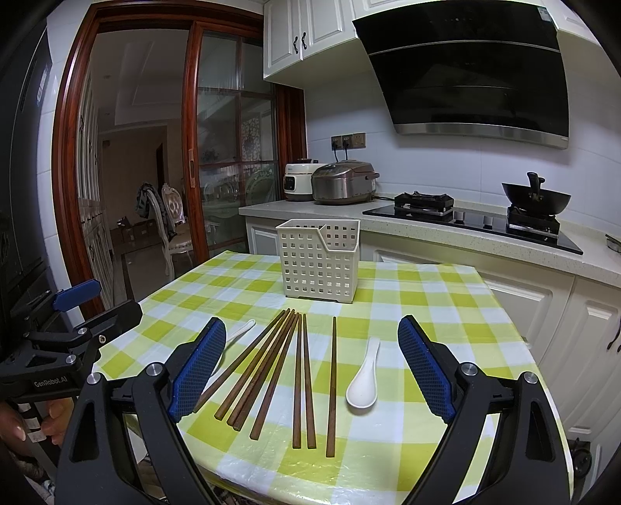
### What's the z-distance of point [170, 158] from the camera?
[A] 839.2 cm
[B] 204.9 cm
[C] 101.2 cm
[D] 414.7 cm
[D] 414.7 cm

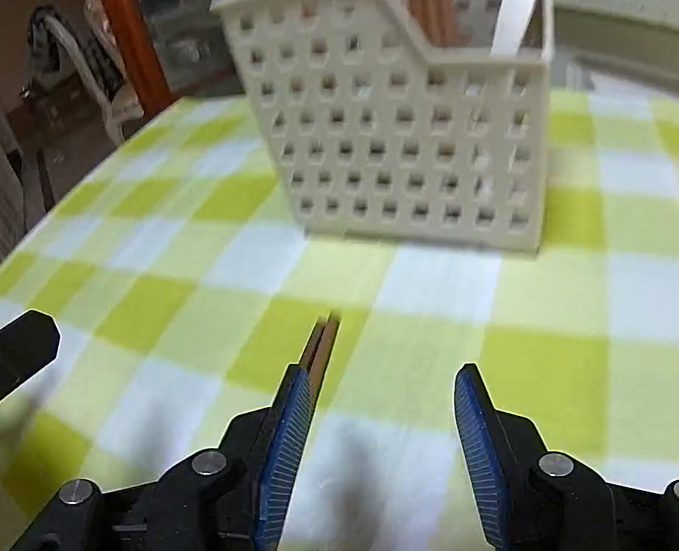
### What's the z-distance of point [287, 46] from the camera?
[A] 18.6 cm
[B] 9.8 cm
[A] 18.6 cm

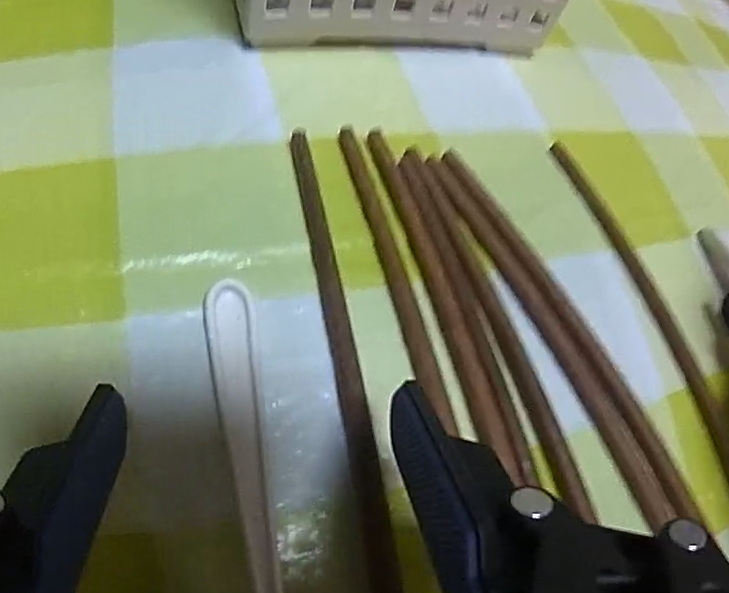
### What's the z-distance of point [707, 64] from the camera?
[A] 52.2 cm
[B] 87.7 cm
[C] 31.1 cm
[C] 31.1 cm

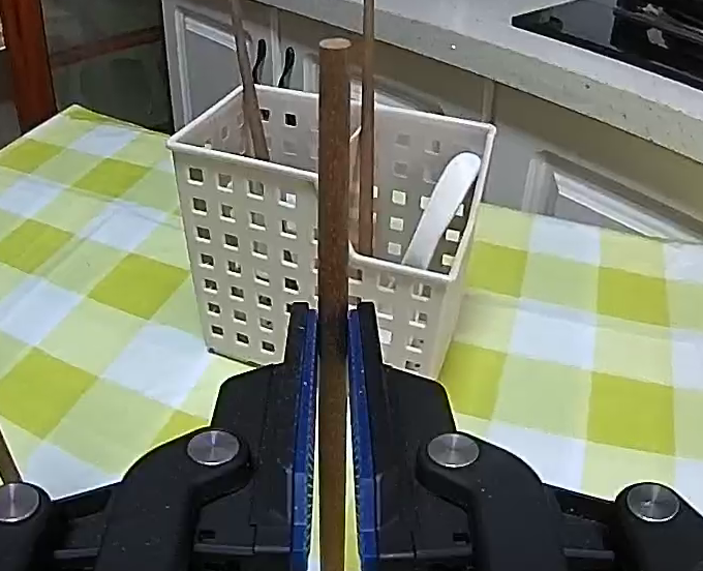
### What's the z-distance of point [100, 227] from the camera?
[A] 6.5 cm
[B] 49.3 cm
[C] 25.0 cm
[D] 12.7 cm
[B] 49.3 cm

